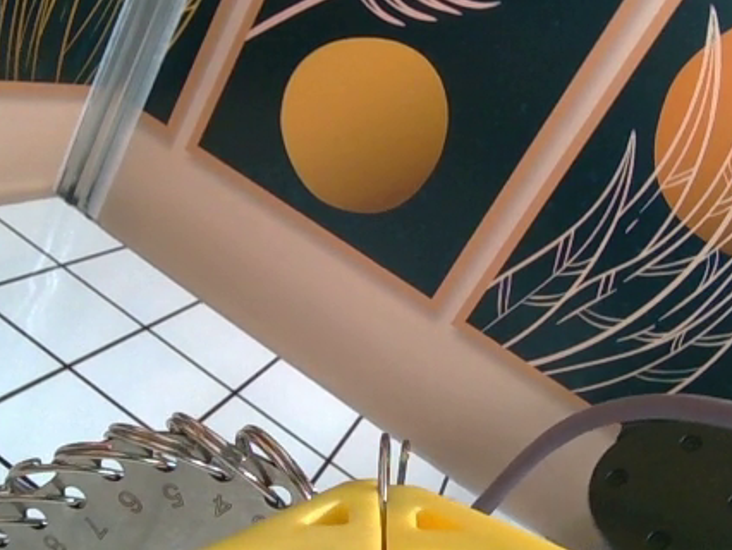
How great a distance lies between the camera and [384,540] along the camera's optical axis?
0.074 meters

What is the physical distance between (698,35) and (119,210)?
2.070ft

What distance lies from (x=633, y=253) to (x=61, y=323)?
1.690 feet

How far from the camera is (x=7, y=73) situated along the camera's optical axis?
61.6 centimetres

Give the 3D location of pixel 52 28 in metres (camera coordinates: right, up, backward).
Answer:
(-0.293, 0.230, -0.630)

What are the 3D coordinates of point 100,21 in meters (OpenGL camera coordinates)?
(-0.268, 0.256, -0.683)

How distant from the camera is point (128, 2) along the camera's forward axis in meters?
0.698

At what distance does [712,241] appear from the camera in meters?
0.622

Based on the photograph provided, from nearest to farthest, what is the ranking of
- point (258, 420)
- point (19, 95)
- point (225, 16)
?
1. point (258, 420)
2. point (19, 95)
3. point (225, 16)

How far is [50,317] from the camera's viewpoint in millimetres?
554

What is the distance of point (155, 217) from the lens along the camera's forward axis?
78.5 cm

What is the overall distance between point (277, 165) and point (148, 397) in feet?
0.992

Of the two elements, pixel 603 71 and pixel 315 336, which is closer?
pixel 603 71

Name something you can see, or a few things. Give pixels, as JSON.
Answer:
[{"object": "numbered metal disc", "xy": [64, 543]}, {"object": "keyring", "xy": [384, 464]}]

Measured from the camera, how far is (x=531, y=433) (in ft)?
2.325

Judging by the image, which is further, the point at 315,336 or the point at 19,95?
the point at 315,336

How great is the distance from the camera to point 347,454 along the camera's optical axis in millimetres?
603

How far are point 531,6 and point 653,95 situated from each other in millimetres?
138
